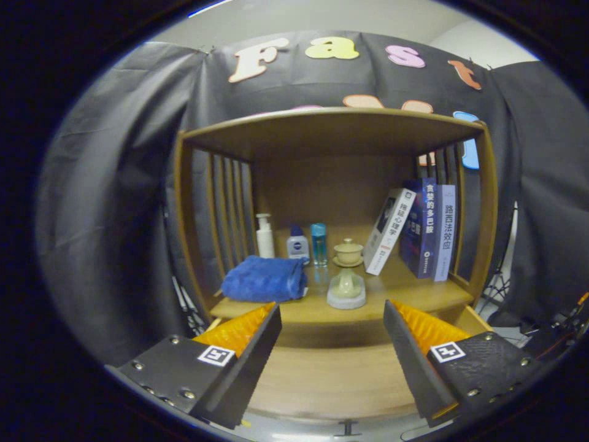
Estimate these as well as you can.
Which one is more in the foreground, the small lidded cup at (348, 252) or point (305, 94)? -> The small lidded cup at (348, 252) is in front.
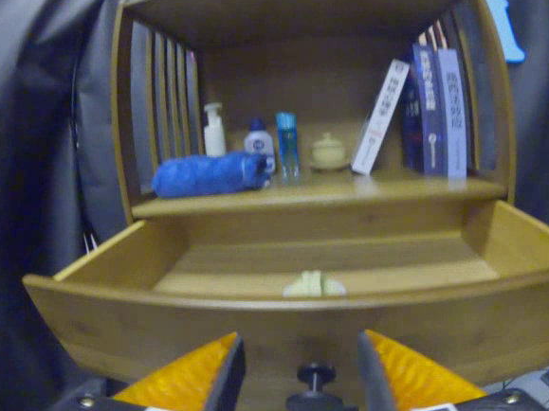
Which one is more in the foreground, point (138, 85) or the drawer at (316, 312)? -> The drawer at (316, 312) is in front.
